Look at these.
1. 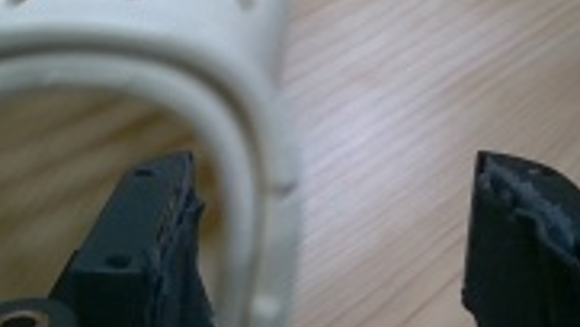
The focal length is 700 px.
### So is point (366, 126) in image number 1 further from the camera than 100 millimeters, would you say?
Yes

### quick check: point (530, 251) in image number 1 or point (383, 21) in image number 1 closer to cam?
Point (530, 251) in image number 1

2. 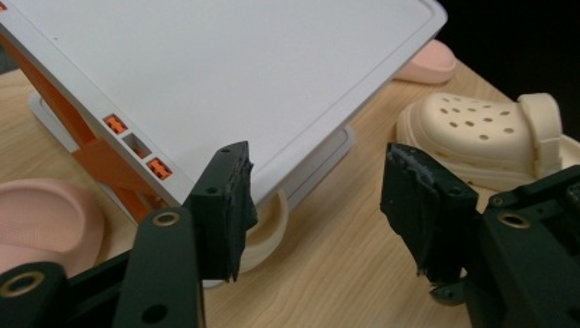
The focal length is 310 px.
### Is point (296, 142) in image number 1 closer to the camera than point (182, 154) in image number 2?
No

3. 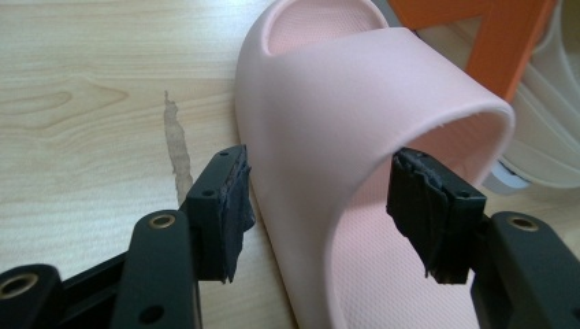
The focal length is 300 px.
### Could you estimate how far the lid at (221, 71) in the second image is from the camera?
150 millimeters

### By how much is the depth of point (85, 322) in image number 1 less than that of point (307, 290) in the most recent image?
30 millimeters

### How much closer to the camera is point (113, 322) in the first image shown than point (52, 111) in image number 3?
68 millimeters

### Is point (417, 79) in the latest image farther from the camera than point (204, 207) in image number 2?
Yes

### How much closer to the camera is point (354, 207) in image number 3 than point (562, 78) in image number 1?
92 millimeters

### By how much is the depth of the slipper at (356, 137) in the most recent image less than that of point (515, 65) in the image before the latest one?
521 millimeters

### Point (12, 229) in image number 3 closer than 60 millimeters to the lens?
No

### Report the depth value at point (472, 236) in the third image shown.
73 millimeters

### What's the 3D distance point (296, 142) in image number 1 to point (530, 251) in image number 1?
139 millimeters

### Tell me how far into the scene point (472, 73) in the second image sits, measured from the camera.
514 millimeters

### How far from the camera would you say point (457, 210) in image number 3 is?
71 millimeters

